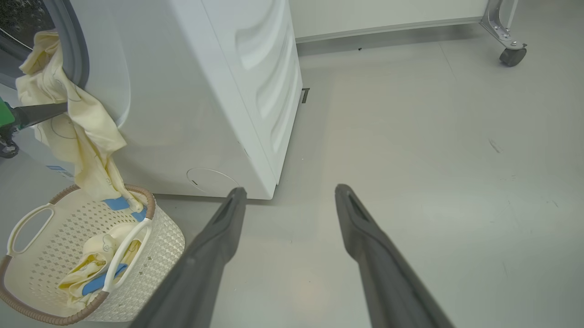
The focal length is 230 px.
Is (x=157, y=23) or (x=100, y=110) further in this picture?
(x=100, y=110)

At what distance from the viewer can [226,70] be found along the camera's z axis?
29.4 cm

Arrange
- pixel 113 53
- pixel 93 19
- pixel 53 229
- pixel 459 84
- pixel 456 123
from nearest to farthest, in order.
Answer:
pixel 93 19 → pixel 113 53 → pixel 53 229 → pixel 456 123 → pixel 459 84

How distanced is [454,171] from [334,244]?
0.301 metres

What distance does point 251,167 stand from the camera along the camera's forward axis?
1.264 feet

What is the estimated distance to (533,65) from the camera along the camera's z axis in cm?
61.6

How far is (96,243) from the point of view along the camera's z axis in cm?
46.3

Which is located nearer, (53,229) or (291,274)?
(291,274)

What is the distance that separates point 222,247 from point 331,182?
0.435 meters

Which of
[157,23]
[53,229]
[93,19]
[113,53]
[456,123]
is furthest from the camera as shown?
[456,123]

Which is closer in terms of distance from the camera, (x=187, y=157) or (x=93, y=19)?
(x=93, y=19)

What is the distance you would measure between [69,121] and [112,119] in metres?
0.063

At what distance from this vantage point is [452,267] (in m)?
0.356

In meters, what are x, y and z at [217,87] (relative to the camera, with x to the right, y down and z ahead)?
(-0.092, -0.093, 0.275)

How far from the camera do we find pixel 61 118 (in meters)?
0.340

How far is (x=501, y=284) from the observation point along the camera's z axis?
328mm

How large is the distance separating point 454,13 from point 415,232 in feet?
2.500

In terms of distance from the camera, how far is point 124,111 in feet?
1.114

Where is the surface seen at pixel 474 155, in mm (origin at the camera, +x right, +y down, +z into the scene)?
(401, -17, 481)

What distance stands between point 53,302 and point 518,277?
805 millimetres

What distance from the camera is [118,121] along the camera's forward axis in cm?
35.6

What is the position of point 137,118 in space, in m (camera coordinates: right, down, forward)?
(-0.230, -0.067, 0.328)

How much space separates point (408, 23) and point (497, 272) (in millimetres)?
770
